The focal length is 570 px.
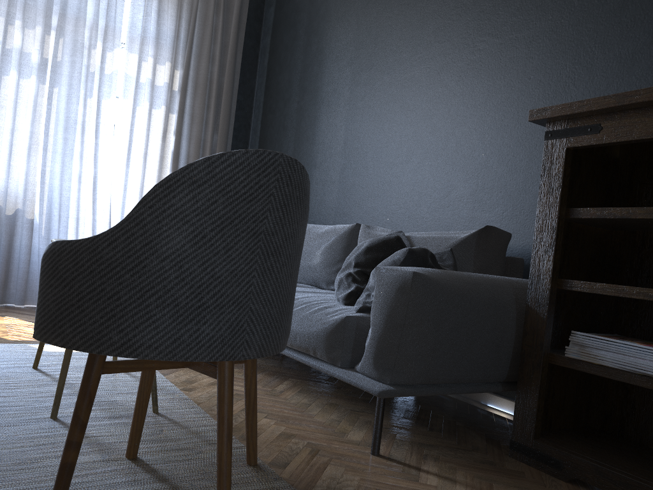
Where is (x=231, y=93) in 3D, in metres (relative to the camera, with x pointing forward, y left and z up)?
(4.75, 0.80, 1.35)

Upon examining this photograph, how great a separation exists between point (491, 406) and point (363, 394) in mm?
568

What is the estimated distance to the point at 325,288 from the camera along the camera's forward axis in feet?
10.2

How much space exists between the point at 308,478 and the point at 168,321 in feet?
2.18

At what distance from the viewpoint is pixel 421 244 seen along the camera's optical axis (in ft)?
8.09

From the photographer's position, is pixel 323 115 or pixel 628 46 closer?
pixel 628 46

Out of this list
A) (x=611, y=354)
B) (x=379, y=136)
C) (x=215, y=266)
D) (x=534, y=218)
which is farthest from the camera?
(x=379, y=136)

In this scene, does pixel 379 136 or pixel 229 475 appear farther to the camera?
pixel 379 136

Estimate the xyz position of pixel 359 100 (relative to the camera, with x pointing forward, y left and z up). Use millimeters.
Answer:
(3649, -212, 990)

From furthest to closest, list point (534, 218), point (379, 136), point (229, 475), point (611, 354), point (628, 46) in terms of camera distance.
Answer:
point (379, 136), point (534, 218), point (628, 46), point (611, 354), point (229, 475)

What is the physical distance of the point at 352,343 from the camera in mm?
1949

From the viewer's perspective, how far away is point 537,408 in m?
1.83

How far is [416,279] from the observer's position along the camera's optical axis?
172 cm

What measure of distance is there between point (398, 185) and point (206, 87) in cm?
220

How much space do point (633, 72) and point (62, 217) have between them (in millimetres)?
3668

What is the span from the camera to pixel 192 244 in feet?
3.74

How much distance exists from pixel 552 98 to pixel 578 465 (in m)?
1.49

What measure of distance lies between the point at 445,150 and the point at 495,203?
47 centimetres

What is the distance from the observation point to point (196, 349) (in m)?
1.17

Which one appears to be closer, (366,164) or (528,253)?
(528,253)

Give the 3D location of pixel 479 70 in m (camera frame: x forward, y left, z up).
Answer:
(2.77, -0.75, 0.90)

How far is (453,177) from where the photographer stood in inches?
112

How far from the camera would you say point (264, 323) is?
1.28 metres
